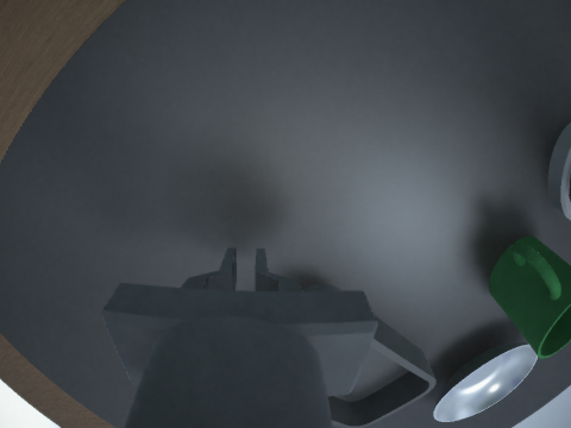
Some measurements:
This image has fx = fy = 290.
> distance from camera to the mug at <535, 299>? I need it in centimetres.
About 15.9 cm
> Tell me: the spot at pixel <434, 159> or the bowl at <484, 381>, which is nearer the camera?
The spot at pixel <434, 159>
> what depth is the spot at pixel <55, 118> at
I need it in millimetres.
About 153 mm
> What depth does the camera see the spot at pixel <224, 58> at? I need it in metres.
About 0.148 m
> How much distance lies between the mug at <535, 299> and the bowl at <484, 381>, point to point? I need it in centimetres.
About 22.2 cm
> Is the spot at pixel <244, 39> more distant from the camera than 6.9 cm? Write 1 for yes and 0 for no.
1
